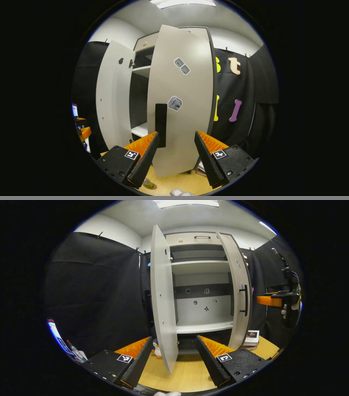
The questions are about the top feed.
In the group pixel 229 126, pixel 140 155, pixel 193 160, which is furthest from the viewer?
pixel 229 126

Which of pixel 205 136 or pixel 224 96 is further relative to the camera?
pixel 224 96

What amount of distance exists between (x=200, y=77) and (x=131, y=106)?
463mm

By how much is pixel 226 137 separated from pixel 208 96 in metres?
0.904

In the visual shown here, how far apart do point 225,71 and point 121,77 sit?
1.043m

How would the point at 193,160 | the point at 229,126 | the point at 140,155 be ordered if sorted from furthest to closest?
the point at 229,126 → the point at 193,160 → the point at 140,155

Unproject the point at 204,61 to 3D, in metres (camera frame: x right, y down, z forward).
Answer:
(0.127, -0.209, 0.288)

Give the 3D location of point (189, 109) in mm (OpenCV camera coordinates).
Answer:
(55, 24, 309)

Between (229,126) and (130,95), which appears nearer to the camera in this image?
(130,95)

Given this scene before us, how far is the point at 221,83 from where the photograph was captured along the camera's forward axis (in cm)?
80.4

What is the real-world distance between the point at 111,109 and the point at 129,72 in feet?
0.948

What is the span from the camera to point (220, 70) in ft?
2.586

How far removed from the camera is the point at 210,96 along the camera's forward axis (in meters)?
0.309

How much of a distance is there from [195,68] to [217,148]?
1.021ft

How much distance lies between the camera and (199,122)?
320 millimetres

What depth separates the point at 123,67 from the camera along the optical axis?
37.8 centimetres

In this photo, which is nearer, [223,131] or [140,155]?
[140,155]

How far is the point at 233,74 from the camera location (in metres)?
0.741

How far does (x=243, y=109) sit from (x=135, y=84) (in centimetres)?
117.4

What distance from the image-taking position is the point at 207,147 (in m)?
0.091

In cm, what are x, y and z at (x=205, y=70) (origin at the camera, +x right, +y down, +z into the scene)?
(13.0, -16.3, 29.5)

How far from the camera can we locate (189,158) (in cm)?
34.5

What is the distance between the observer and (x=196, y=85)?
0.985 ft
